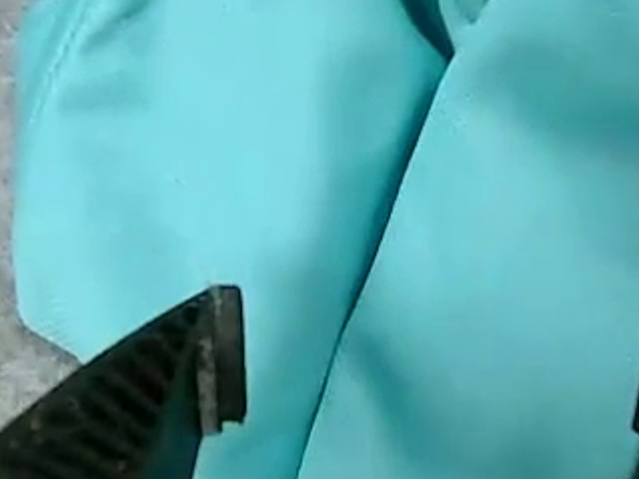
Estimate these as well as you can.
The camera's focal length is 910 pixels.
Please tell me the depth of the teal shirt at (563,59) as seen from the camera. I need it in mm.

130 mm

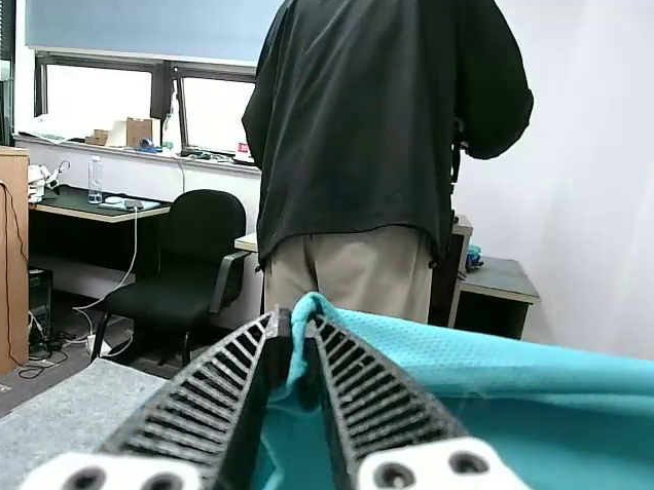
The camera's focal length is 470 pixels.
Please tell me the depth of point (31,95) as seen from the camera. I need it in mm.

2369 mm

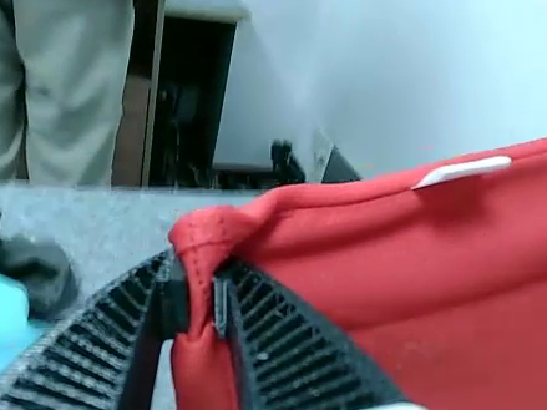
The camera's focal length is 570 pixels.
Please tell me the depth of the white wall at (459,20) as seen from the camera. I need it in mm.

993 mm

